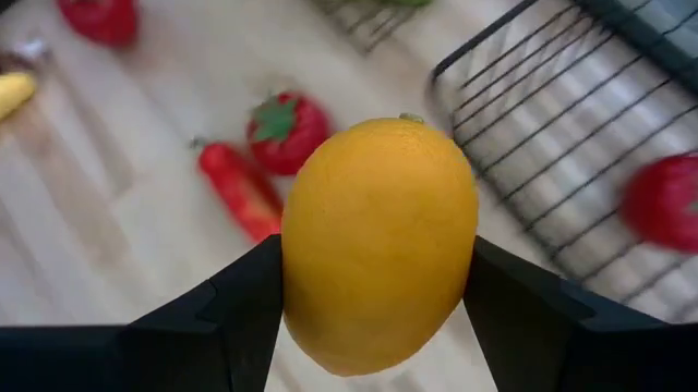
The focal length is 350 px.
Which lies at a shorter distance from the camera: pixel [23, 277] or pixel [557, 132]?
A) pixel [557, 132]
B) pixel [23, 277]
A) pixel [557, 132]
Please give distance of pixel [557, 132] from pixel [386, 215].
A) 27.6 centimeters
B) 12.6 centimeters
A) 27.6 centimeters
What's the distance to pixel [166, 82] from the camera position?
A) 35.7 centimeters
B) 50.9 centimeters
A) 35.7 centimeters
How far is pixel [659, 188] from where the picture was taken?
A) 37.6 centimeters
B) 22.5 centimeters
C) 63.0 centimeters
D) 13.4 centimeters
B) 22.5 centimeters
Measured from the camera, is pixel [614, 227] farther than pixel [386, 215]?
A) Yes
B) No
A) Yes
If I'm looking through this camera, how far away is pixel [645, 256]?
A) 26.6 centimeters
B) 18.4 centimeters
A) 26.6 centimeters
